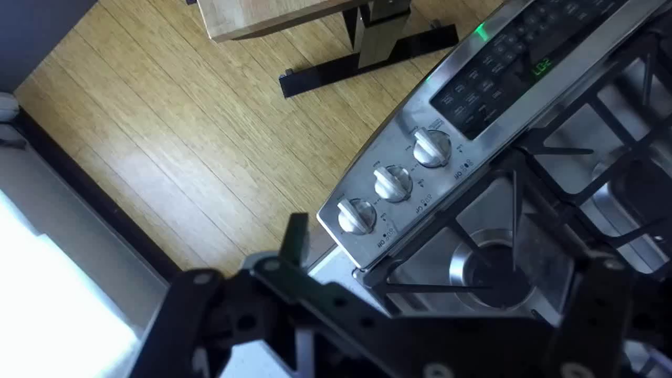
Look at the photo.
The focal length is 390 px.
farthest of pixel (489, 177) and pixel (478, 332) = pixel (489, 177)
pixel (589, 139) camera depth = 48.1 cm
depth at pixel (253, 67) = 146.6 cm
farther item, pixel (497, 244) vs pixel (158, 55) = pixel (158, 55)
